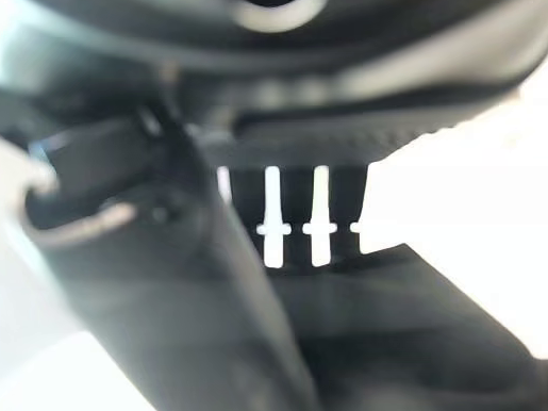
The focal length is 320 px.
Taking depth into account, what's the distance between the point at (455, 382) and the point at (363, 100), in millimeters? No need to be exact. I'd say 81 millimeters.
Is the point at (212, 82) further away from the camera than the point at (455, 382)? Nope
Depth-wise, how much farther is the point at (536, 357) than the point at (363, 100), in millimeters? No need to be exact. Around 21 millimeters, I think.
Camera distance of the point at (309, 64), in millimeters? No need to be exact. The point at (309, 64) sits about 59 millimeters away.
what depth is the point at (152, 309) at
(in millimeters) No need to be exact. That's 53 millimeters.
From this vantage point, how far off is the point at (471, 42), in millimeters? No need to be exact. That's 62 millimeters.
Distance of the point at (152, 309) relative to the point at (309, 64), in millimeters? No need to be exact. Roughly 50 millimeters in a straight line.
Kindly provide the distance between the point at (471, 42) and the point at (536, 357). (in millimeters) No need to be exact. Around 91 millimeters.
